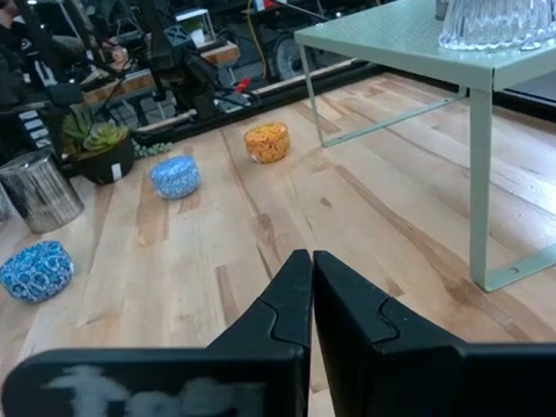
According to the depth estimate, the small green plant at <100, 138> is fifty-nine centimetres from the camera.
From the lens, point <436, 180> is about thirty-eight centimetres away.
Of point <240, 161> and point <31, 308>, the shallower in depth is point <31, 308>.
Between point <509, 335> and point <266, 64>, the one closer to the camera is point <509, 335>.
